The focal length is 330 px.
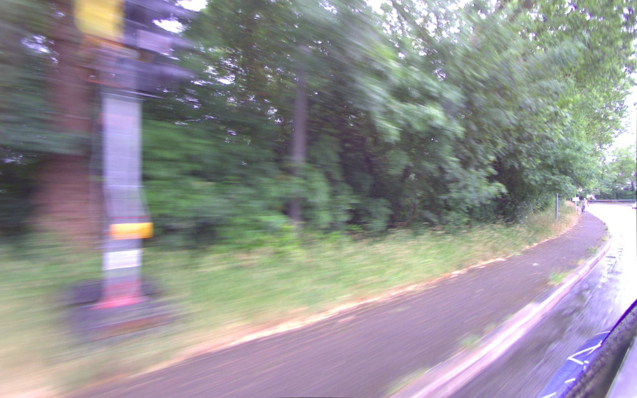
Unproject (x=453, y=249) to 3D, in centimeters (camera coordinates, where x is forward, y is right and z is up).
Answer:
(669, 283, -106)

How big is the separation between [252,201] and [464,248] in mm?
4491

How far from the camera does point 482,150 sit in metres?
8.44

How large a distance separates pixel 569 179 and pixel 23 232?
12798mm

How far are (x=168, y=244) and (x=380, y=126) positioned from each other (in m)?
3.81

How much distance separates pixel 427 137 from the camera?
717cm

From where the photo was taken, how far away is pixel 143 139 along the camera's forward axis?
13.3 ft

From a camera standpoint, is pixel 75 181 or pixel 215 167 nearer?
pixel 75 181

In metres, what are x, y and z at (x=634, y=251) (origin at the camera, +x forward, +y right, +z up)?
(9.82, 9.56, -1.61)

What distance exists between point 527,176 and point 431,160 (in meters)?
5.33

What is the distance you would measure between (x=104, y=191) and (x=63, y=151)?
2.81 feet

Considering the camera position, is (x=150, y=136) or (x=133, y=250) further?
(x=133, y=250)

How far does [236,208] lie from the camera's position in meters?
5.20

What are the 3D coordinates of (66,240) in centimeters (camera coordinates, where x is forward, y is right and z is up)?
(412, -309, -55)

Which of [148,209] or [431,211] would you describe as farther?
[431,211]

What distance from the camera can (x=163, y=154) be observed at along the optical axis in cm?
416

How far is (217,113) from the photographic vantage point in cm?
558

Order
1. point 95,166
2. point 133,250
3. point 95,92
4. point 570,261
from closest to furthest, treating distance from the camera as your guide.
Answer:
point 95,166 < point 95,92 < point 133,250 < point 570,261

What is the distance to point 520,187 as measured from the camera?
14321 millimetres

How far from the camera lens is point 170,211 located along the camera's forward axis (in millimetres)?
4570

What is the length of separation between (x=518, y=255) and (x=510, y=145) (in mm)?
3858

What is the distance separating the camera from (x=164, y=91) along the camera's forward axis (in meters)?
3.11

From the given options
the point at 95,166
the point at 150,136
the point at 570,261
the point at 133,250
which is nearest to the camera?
the point at 150,136
